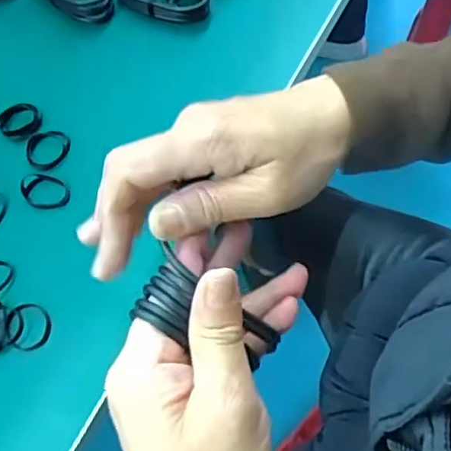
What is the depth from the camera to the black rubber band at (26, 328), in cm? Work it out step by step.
Opposite edges: (28, 303), (28, 352)
Physical span across the view ≈ 2.9 cm
Span in the image = 352 - 303 = 49 px
Focal length ≈ 580 px
Distance from the camera = focal length · physical span / span in the image = 580 · 2.9 / 49 = 34.3 cm
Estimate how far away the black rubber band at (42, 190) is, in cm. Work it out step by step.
Opposite edges: (20, 192), (70, 192)
Physical span across the view ≈ 3.3 cm
Span in the image = 70 - 20 = 50 px
Distance from the camera = focal length · physical span / span in the image = 580 · 3.3 / 50 = 38.3 cm
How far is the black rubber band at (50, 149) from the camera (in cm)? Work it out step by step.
Opposite edges: (25, 148), (70, 148)
Physical span across the view ≈ 3.1 cm
Span in the image = 70 - 25 = 45 px
Distance from the camera = focal length · physical span / span in the image = 580 · 3.1 / 45 = 40.0 cm
